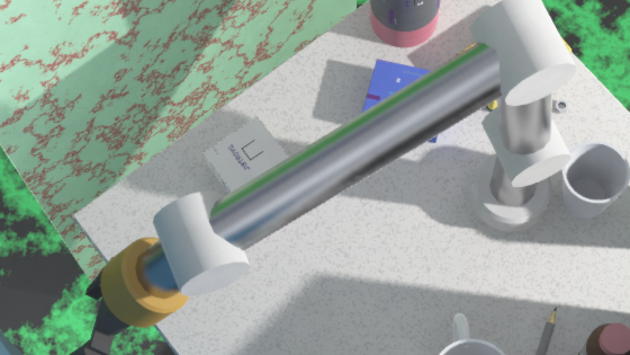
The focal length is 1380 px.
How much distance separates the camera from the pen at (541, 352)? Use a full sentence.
The camera sees the pen at (541, 352) at a depth of 1.40 meters.
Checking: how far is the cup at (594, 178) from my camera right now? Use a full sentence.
The distance from the camera to the cup at (594, 178) is 1.47 meters.
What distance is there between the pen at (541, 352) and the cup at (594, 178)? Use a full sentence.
From the pen at (541, 352) to the cup at (594, 178) it is 0.20 meters.
